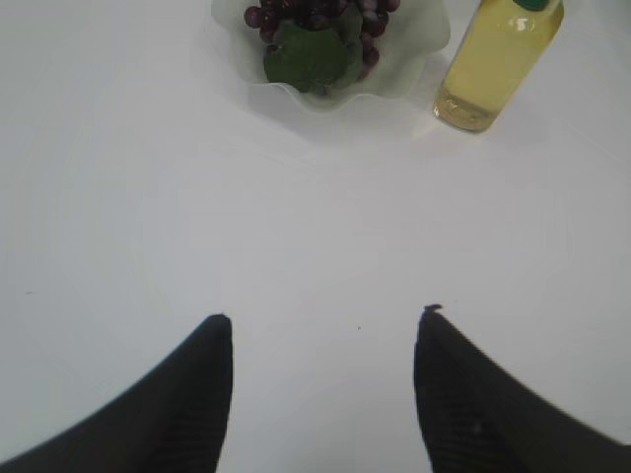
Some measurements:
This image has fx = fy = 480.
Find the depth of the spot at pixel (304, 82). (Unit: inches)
Roughly 17.3 in.
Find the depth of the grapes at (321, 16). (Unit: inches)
Roughly 16.5 in.
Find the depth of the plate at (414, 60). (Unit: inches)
Roughly 17.4 in.
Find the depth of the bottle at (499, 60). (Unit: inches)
Roughly 15.1 in.
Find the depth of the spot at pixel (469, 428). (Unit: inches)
Roughly 3.3 in.
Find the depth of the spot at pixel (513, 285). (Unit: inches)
Roughly 16.4 in.
